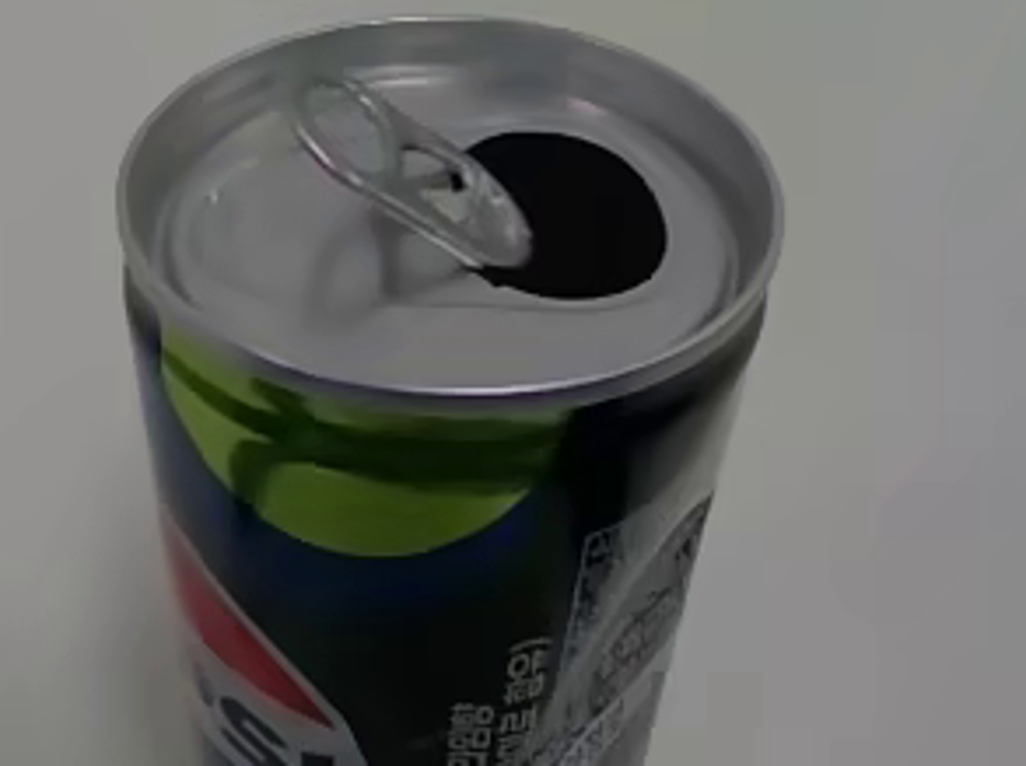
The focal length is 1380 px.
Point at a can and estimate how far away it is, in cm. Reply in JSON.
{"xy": [439, 414], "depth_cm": 9.3}
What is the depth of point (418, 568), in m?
0.103
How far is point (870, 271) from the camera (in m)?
0.269
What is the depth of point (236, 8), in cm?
34.8
